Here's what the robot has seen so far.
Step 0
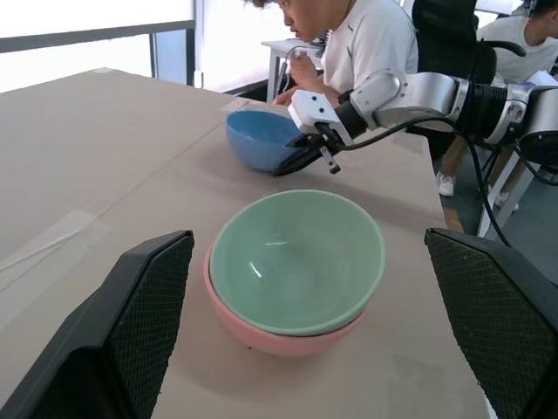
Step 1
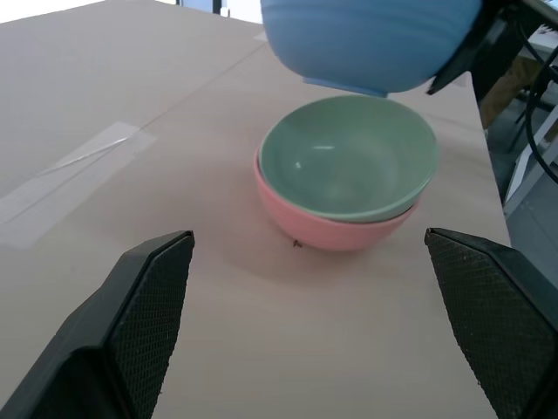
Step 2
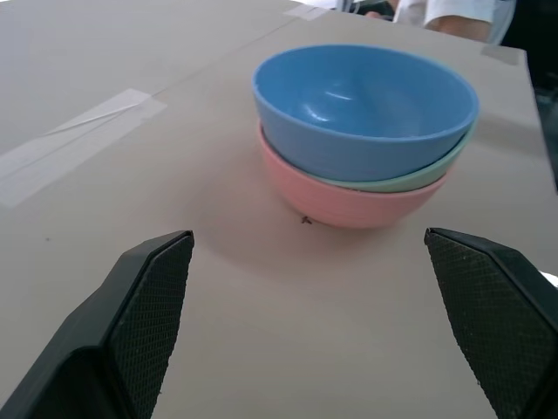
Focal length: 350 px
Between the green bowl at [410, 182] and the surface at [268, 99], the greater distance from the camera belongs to the surface at [268, 99].
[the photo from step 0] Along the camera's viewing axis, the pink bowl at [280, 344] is 21.9 cm out.
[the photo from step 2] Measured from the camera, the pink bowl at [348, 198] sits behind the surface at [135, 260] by 11.4 cm.
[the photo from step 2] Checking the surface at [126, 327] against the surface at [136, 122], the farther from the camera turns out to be the surface at [136, 122].
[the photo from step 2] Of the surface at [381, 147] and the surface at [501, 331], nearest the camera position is the surface at [501, 331].
